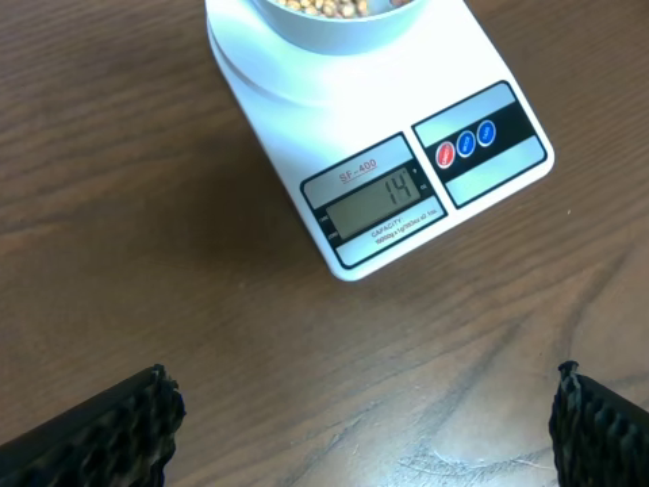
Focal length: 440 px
> What's the depth of the scale located at x=380, y=177 in this frame? (in centimetres) No need to be exact. Use a full sentence.
Looking through the camera, the scale located at x=380, y=177 is about 25 centimetres away.
> Please check if the fingers are aligned to the scale located at x=380, y=177 within 2 centimetres. True or false?
true
